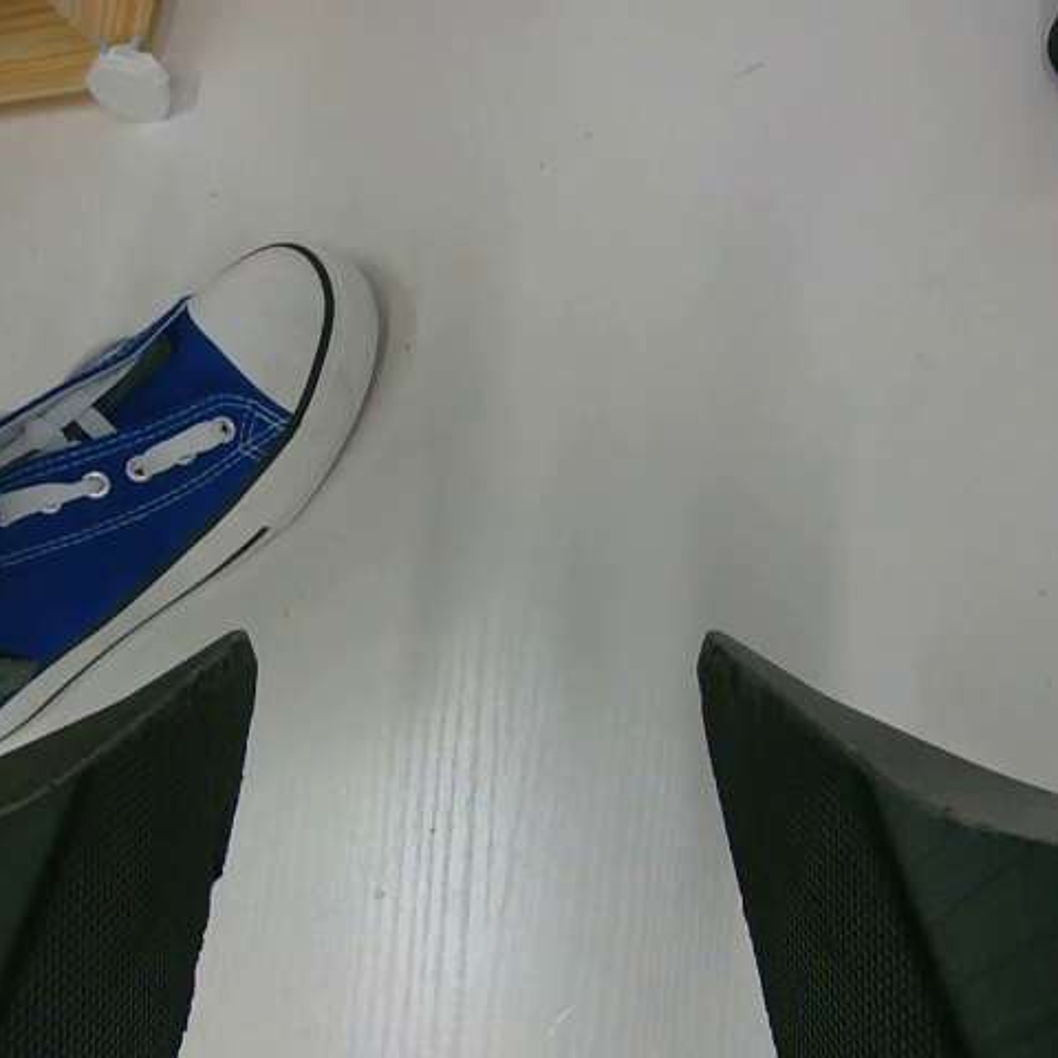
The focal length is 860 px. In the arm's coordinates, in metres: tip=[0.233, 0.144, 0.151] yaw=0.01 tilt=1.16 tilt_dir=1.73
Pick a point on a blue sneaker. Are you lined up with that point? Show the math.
Blue sneaker: at (78, 512)
Going straight down, the gripper lands at: (615, 704)
Offset right in the picture ~ -0.175 m
Offset up in the picture ~ 0.068 m
Picture right, in the arm's axes = (cos(yaw), sin(yaw)) = (cos(0.01), sin(0.01)) = (1.000, 0.010)
Picture up, in the arm's axes = (-sin(yaw), cos(yaw)) = (-0.010, 1.000)
Move = offset right * picture right + offset up * picture up = -0.175 * (1.000, 0.010) + 0.068 * (-0.010, 1.000) = (-0.176, 0.066) m
Target = tip + move = (0.233, 0.144) + (-0.176, 0.066) = (0.057, 0.210) m
Length of the move = sqrt((-0.176)**2 + 0.066**2) = 0.188 m
Lined up (within 0.02 m)? 0.188 >= 0.02, so no
